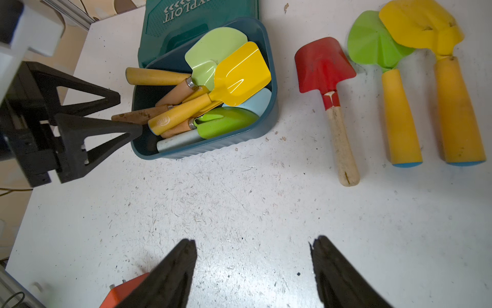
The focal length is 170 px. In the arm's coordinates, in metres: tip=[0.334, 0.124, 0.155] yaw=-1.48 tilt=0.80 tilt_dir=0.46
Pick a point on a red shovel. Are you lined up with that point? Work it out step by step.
Red shovel: pixel (325, 66)
Spot straight below the gripper: (289, 221)
Offset right in the image ≈ 0.062 m
Offset up in the image ≈ 0.183 m
Image right, in the arm's axes = (cos(yaw), sin(yaw)) = (cos(-1.48), sin(-1.48)) = (0.091, -0.996)
Image up, in the arm's axes = (-sin(yaw), cos(yaw)) = (0.996, 0.091)
Move = offset right × image right + offset up × image up = 0.062 × (0.091, -0.996) + 0.183 × (0.996, 0.091) = (0.188, -0.045) m
Goal = tip + move = (0.334, 0.124) + (0.188, -0.045) = (0.522, 0.079) m
Length of the move = √(0.188² + (-0.045)²) = 0.193 m
Lined up (within 0.02 m)? 0.193 ≥ 0.02, so no
